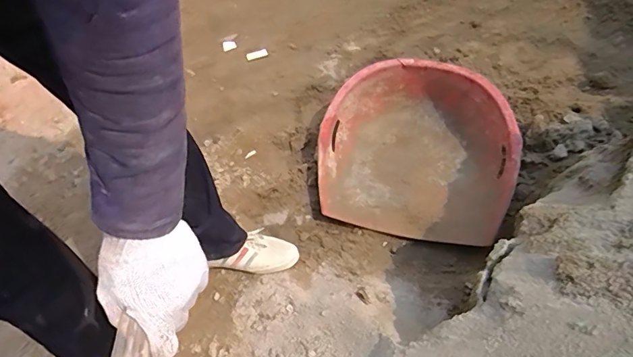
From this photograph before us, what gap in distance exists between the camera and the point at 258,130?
117.7cm

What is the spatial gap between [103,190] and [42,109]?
1.115 metres

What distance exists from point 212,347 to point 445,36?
1.093 meters

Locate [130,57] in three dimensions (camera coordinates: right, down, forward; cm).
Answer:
(-12.0, -7.8, 28.6)

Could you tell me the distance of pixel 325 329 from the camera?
29.57 inches

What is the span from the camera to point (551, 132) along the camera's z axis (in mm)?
1008

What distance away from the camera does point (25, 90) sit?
136.4cm

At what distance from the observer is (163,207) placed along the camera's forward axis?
1.212 feet

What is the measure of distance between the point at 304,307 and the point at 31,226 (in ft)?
1.473

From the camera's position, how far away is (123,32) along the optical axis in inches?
10.76

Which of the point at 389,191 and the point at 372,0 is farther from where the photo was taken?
the point at 372,0

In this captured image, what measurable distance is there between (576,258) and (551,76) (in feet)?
2.782

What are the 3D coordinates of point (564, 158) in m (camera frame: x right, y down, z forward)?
(0.537, -0.043, 0.957)

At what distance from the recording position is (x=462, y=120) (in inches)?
42.65

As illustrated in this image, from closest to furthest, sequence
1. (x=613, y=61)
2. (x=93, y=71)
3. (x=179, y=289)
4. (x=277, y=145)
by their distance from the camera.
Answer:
(x=93, y=71)
(x=179, y=289)
(x=277, y=145)
(x=613, y=61)

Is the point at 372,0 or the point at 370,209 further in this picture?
the point at 372,0

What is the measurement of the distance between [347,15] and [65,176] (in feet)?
3.245

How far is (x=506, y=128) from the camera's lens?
980 mm

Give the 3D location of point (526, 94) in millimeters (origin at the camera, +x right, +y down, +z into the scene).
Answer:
(520, -207, 1097)

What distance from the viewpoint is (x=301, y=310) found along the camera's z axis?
2.597 ft

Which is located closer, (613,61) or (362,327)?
(362,327)

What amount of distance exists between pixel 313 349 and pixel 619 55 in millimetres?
1192

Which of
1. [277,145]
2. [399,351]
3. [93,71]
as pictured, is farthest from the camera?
[277,145]
